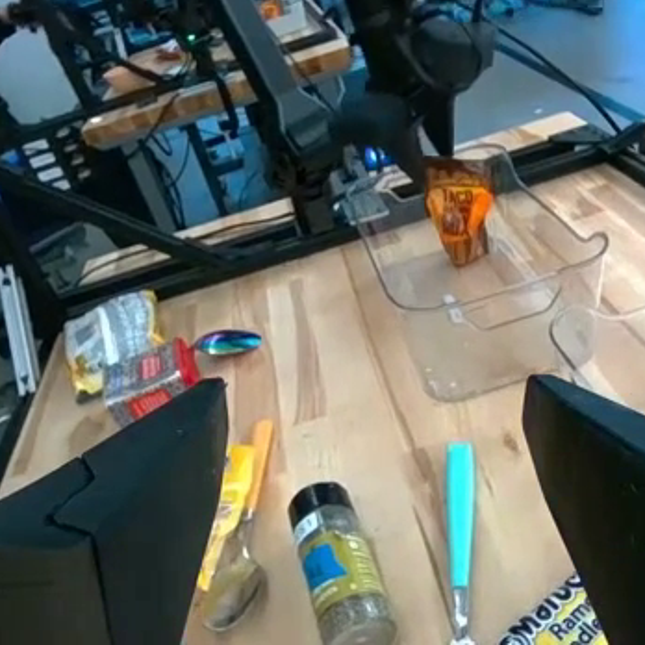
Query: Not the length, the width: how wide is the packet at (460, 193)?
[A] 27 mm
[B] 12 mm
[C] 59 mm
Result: C
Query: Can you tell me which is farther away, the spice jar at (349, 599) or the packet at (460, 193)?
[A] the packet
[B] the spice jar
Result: A
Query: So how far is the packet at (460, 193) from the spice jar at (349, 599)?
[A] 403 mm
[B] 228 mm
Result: A
